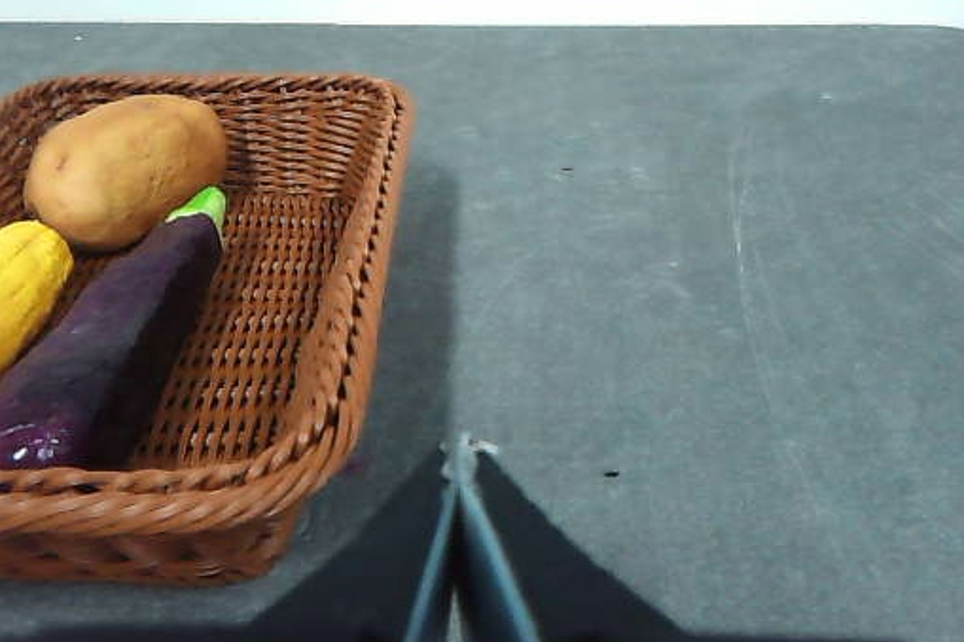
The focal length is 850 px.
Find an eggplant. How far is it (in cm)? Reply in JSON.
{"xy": [76, 402], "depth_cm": 24.7}
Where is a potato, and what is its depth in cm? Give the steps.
Position in the image: (108, 171)
Edge pixels: (36, 213), (219, 121)
Size in the image = √((219 - 36)² + (213 - 121)²) = 205 px
Real size ≈ 8.8 cm
Depth = focal length · real size / size in the image = 850 · 8.8 / 205 = 36.5 cm
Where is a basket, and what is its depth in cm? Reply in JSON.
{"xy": [266, 398], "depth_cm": 31.4}
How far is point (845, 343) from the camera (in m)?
0.356
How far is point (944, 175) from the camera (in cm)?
48.6
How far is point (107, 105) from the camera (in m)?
0.421
